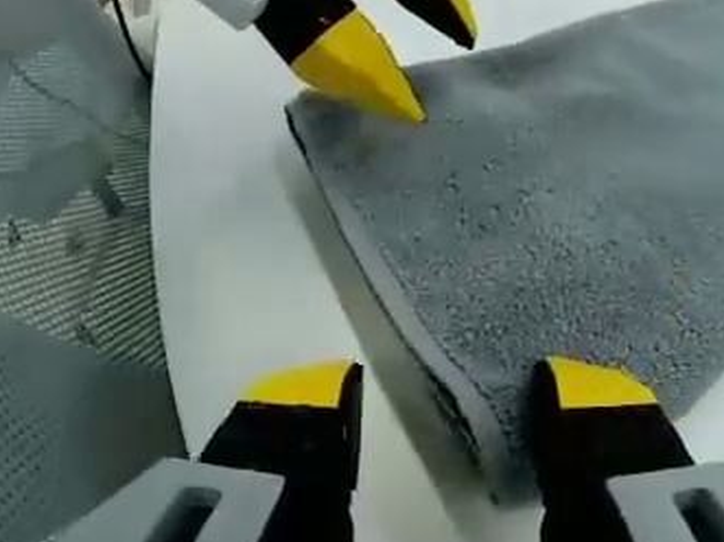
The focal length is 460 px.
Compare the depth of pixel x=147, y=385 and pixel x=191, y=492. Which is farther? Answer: pixel x=147, y=385
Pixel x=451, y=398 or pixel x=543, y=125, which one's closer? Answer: pixel x=451, y=398
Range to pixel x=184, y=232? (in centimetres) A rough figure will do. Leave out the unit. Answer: 20
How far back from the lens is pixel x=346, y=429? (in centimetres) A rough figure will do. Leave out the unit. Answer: 9
